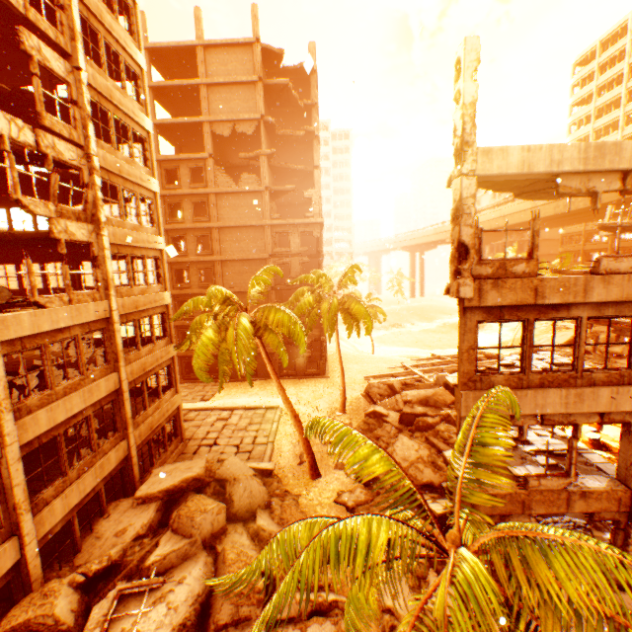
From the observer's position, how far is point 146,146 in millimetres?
16438

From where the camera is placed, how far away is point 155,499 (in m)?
12.2

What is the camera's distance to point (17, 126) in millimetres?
9289

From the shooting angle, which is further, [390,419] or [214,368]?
[214,368]

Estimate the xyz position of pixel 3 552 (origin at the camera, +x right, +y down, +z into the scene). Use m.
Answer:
(-8.21, 6.21, 8.30)

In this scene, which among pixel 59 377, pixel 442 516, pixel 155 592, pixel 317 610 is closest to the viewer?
pixel 155 592

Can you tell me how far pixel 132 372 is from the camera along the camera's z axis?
14.2 m

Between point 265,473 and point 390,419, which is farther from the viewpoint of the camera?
point 390,419

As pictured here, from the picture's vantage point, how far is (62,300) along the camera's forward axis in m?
10.6

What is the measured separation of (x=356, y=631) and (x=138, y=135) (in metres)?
20.1

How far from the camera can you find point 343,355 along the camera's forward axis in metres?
40.2

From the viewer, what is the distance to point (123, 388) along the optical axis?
13.4m

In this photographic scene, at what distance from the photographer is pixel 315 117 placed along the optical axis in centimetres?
3319

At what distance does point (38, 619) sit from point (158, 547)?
285cm

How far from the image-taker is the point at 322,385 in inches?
1185

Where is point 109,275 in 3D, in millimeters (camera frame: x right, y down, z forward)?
(-8347, -1654, 12750)

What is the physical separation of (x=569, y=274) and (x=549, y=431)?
49.6 feet

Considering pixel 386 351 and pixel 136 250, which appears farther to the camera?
pixel 386 351

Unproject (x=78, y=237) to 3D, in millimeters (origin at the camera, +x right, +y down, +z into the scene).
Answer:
(-8631, -2853, 11484)

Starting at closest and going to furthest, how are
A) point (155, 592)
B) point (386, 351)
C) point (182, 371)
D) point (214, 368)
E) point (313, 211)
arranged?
point (155, 592) < point (313, 211) < point (182, 371) < point (214, 368) < point (386, 351)

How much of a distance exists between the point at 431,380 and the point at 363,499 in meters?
15.1

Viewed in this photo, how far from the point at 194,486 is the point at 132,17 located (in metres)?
22.2

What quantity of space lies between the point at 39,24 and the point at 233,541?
18284 mm
